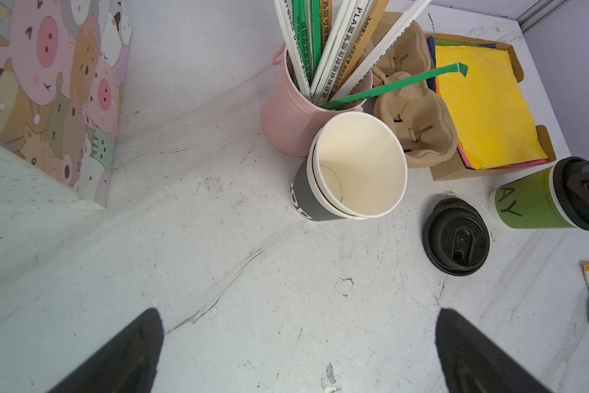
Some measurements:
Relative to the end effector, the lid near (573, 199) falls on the right.
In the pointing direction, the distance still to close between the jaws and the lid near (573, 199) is 22 cm.
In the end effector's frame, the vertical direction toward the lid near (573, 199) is down.
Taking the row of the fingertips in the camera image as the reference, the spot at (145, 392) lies below it.
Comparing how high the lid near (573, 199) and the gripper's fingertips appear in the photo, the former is higher.
